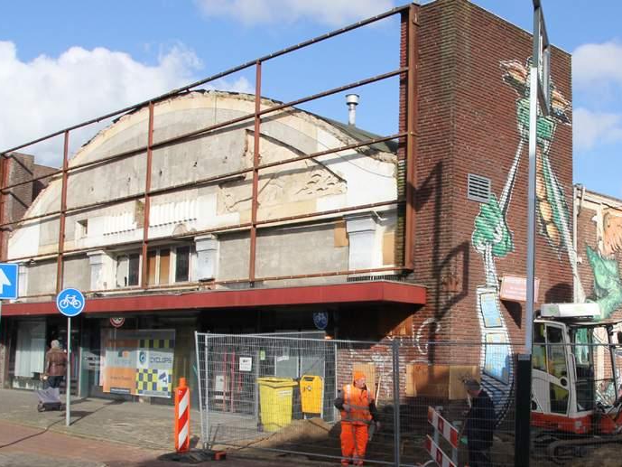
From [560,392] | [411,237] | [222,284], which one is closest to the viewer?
[560,392]

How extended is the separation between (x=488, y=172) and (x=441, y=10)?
3.38 m

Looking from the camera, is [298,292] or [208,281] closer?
[298,292]

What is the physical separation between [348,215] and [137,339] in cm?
910

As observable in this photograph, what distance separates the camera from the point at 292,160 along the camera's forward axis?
18354 millimetres

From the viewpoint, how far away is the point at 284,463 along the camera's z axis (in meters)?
12.7

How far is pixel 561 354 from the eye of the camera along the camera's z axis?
1362 centimetres

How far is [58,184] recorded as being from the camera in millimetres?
27246

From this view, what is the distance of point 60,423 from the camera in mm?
18363

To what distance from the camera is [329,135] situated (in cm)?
1804

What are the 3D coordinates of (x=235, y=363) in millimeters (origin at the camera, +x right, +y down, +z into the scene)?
(-1286, 2209, 14015)

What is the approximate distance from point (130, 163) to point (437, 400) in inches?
520

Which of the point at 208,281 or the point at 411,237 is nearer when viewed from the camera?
the point at 411,237

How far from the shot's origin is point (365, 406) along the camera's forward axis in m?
12.4

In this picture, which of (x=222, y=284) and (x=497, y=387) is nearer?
(x=497, y=387)

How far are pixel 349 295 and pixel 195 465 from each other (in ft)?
15.0

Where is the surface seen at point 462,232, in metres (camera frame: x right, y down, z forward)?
(2.92, -0.02, 15.73)

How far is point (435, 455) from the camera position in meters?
10.2

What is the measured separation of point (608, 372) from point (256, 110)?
10362mm

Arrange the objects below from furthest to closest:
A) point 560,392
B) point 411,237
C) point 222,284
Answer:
point 222,284
point 411,237
point 560,392

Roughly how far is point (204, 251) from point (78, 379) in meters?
7.53

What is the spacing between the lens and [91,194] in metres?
25.7

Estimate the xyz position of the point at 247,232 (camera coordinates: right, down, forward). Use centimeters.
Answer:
(-152, -2, 1986)
